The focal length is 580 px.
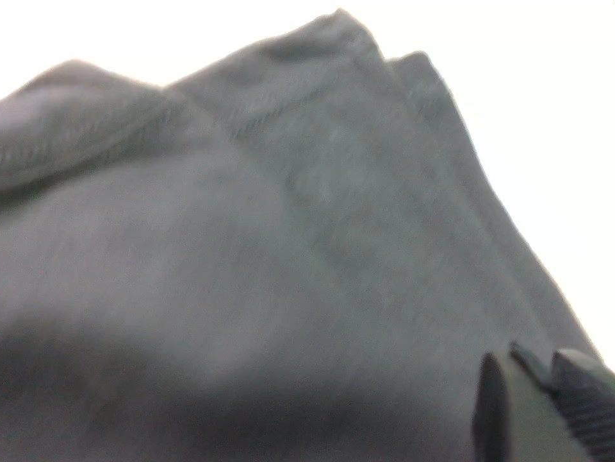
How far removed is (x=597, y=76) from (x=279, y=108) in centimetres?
16.0

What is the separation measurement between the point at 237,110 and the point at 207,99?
0.011 metres

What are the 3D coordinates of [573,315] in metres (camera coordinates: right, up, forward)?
(0.100, -0.032, 0.216)

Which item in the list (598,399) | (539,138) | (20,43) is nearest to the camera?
(598,399)

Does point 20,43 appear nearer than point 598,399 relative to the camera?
No

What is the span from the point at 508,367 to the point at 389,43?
17.2 cm

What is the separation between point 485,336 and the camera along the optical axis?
192 millimetres

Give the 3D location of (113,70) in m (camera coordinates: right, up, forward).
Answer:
(-0.065, 0.054, 0.198)

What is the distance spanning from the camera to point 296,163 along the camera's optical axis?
0.644ft

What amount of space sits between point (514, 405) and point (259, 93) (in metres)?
0.148

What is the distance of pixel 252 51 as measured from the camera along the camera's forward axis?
21.6 cm

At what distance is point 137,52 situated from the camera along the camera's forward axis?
0.672ft

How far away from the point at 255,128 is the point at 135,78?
0.044 meters

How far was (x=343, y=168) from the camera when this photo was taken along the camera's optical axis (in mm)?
199

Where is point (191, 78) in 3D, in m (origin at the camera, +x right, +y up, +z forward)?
(-0.040, 0.053, 0.204)

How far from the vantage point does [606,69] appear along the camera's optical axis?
0.271 meters

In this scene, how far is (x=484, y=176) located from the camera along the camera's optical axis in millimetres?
227

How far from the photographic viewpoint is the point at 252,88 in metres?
0.207

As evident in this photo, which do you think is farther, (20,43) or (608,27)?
(608,27)

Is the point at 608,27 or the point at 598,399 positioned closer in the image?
the point at 598,399

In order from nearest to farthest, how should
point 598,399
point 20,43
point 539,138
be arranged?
point 598,399 < point 20,43 < point 539,138

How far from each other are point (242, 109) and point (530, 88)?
0.132 m

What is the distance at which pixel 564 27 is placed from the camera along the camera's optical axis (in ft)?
0.898
